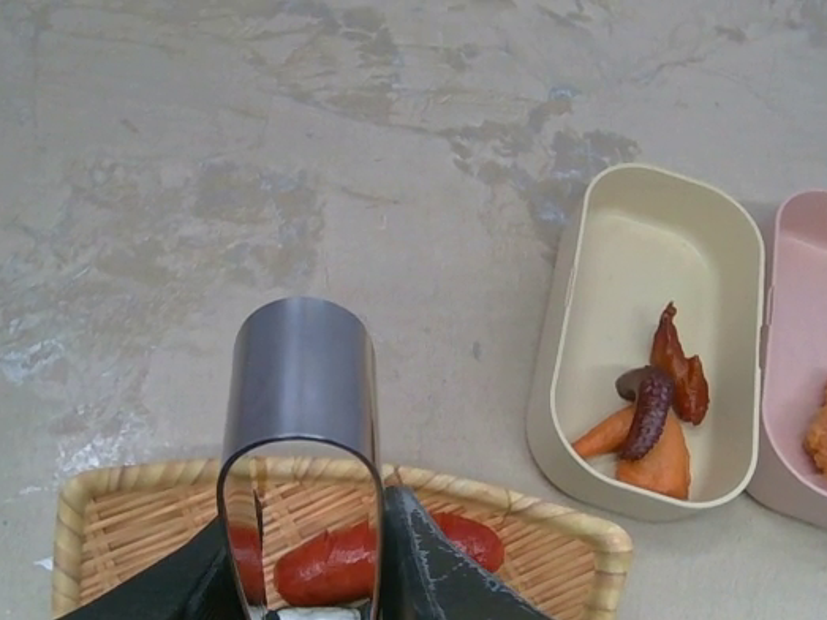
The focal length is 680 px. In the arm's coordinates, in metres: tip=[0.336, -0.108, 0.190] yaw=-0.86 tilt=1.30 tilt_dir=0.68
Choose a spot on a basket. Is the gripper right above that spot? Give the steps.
Basket: pixel (133, 510)
Spot straight below the gripper: (328, 497)
Offset right in the picture ≈ -0.069 m
Offset up in the picture ≈ 0.032 m
Picture right, in the arm's axes = (cos(yaw), sin(yaw)) = (cos(-0.86), sin(-0.86)) = (0.652, -0.758)
Picture up, in the arm's axes = (-sin(yaw), cos(yaw)) = (0.758, 0.652)
Move = offset right · picture right + offset up · picture up = -0.069 · (0.652, -0.758) + 0.032 · (0.758, 0.652) = (-0.021, 0.073) m
New position = tip + move = (0.336, -0.108) + (-0.021, 0.073) = (0.315, -0.035) m
Length of the move = √((-0.021)² + 0.073²) = 0.076 m
Lined up (within 0.02 m)? 0.076 ≥ 0.02, so no
